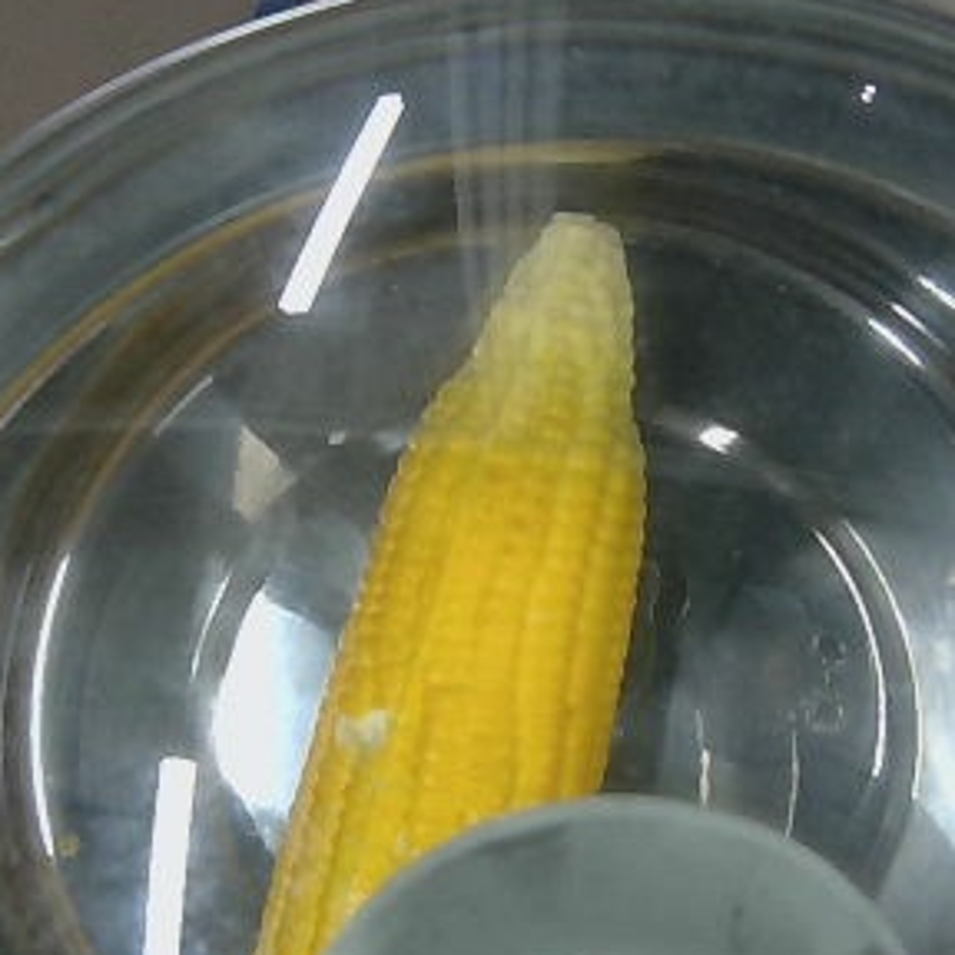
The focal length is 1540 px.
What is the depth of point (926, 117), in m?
0.194
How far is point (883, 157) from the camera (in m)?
0.200
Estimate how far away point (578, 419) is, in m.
0.234
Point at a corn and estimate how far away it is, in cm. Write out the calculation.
Pixel: (485, 641)
Edge pixels: (325, 692), (600, 777)
Apparent span = sqrt((600 - 325)**2 + (777 - 692)**2) = 288 px
Real span ~ 4.5 cm
Depth = focal length * real span / apparent span = 1540 * 4.5 / 288 = 24.1 cm
